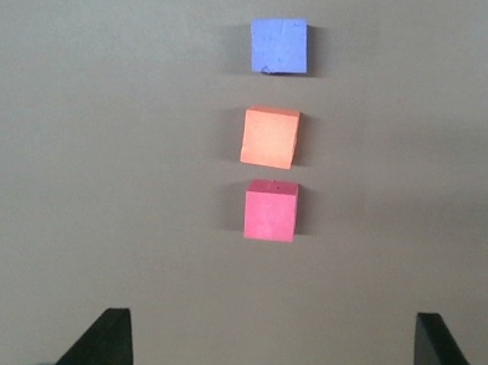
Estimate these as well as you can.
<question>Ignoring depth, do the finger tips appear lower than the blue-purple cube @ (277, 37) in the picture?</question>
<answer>Yes.</answer>
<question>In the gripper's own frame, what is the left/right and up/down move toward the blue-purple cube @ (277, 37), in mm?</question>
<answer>The gripper should go 21mm to the left and 163mm up.</answer>
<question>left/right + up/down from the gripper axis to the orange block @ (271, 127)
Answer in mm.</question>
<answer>To line the gripper up with the orange block @ (271, 127) in its own frame, it should move 29mm to the left and 63mm up.</answer>
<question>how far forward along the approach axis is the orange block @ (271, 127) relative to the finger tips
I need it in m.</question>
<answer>Approximately 0.405m.</answer>
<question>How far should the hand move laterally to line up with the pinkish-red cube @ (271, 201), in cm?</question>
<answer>From here, 3.0cm to the left.</answer>
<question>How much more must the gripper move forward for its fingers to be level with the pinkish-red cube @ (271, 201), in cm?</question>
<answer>Approx. 41.1cm.</answer>
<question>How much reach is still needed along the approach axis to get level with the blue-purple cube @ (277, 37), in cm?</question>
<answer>Approx. 39.2cm.</answer>
